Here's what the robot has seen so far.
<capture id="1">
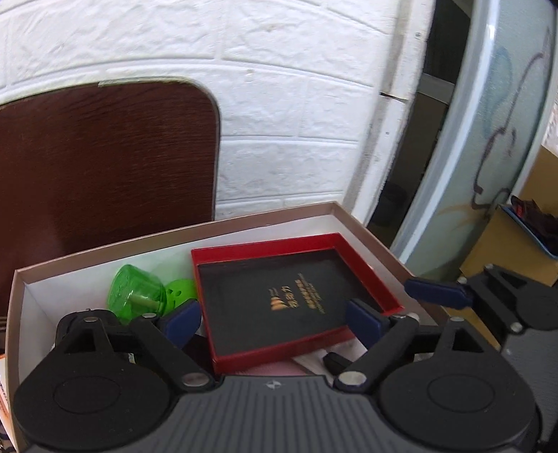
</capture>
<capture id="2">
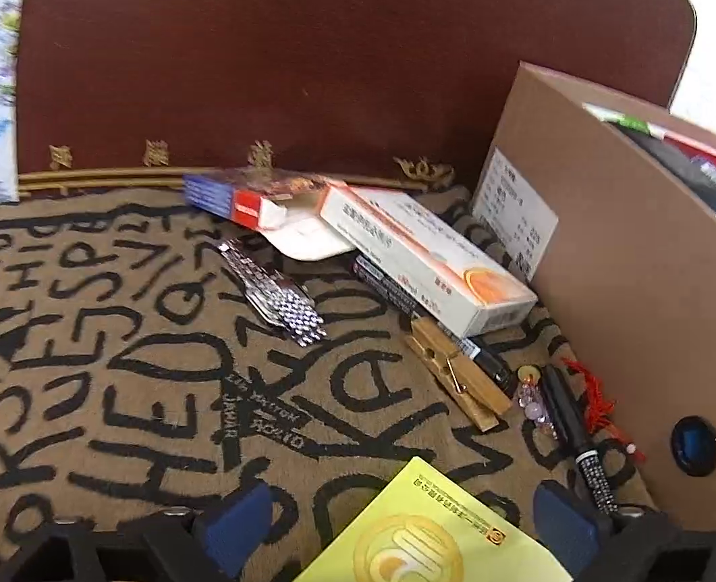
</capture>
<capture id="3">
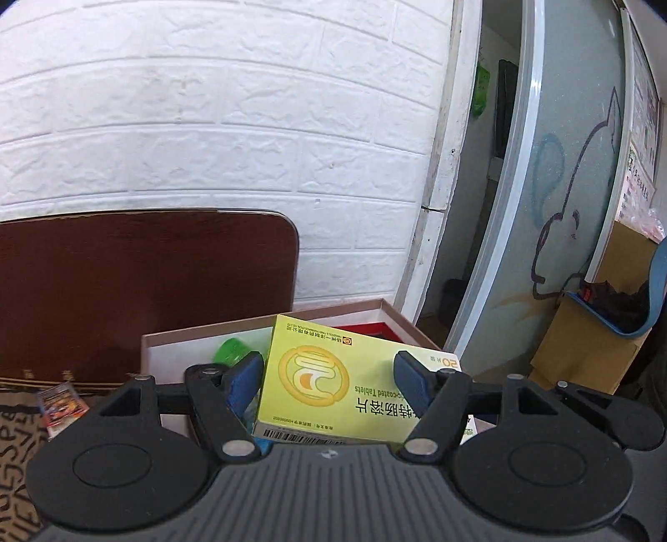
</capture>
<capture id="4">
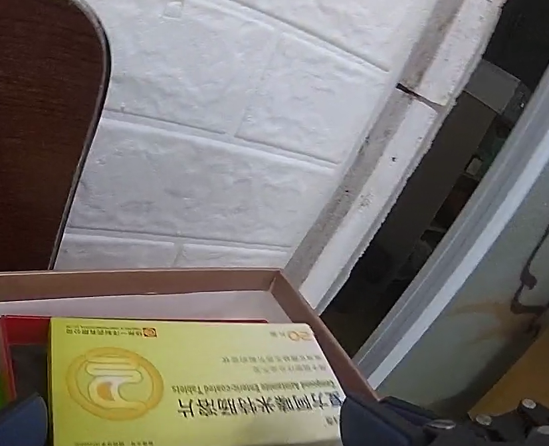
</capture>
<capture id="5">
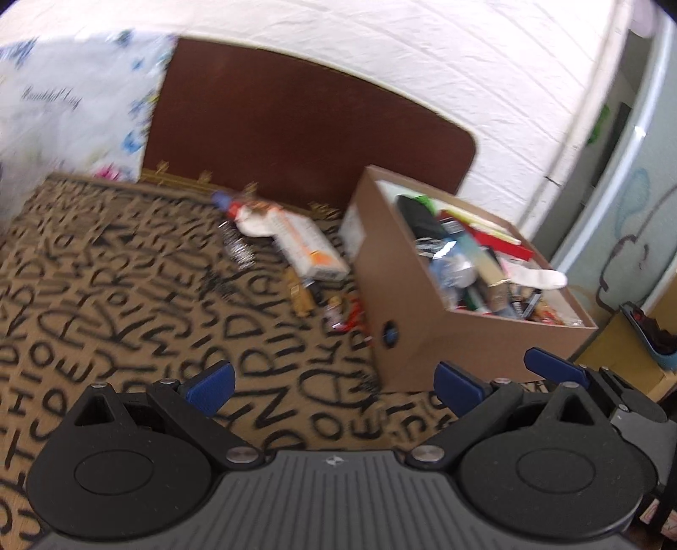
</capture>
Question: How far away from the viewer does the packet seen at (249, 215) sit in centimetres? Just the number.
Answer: 38.4

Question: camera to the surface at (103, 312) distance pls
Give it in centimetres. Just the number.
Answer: 23.2

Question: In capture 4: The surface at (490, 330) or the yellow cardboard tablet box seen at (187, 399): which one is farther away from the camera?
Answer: surface at (490, 330)

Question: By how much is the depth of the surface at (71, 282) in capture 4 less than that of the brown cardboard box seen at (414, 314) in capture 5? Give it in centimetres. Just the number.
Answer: 5.8

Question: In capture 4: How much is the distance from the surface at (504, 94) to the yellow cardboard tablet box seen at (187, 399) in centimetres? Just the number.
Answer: 182.8

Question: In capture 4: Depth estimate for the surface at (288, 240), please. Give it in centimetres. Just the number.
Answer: 37.4

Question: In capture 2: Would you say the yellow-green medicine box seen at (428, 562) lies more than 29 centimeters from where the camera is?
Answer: nope

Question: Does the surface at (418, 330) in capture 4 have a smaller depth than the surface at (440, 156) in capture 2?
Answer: nope

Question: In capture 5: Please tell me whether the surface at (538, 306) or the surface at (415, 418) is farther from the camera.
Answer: surface at (538, 306)

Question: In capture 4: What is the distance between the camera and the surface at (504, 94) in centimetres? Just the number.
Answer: 165.4

